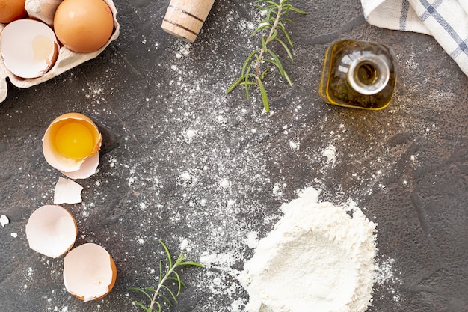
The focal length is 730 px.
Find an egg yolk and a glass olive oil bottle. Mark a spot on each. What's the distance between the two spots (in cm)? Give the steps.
Egg yolk: pixel (74, 140), depth ≈ 59.4 cm
Glass olive oil bottle: pixel (358, 75), depth ≈ 56.4 cm
Gap across the image ≈ 23.1 cm
Depth gap = 59.4 − 56.4 = 3.0 cm
Total distance = √(gap across the image² + depth gap²) = √(23.1² + 3.0²) = 23.3 cm
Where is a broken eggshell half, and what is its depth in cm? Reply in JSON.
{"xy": [72, 145], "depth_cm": 59.4}
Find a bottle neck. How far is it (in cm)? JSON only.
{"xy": [368, 74], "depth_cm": 56.5}
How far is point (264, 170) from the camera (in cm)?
60.7
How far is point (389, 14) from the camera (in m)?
0.596
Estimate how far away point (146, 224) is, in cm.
61.2
